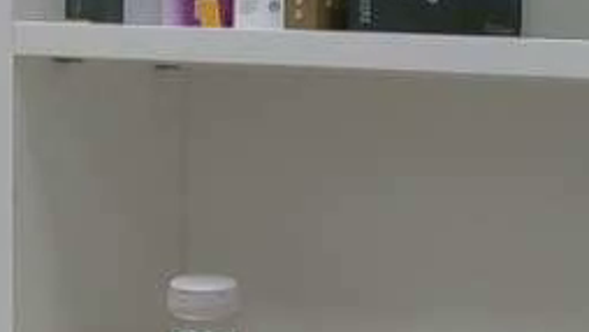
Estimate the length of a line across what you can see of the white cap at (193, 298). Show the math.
Physical span: about 4.1 cm
Endpoints: (168, 298), (240, 298)
Span in the image = 240 - 168 = 72 px
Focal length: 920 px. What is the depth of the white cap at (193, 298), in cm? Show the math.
Distance from the camera = focal length * physical span / span in the image = 920 * 4.1 / 72 = 52.4 cm
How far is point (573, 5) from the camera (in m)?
0.65
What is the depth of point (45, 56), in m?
0.52
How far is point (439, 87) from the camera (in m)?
0.68
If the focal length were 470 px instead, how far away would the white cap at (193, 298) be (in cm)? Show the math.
Distance from the camera = focal length * physical span / span in the image = 470 * 4.1 / 72 = 26.8 cm
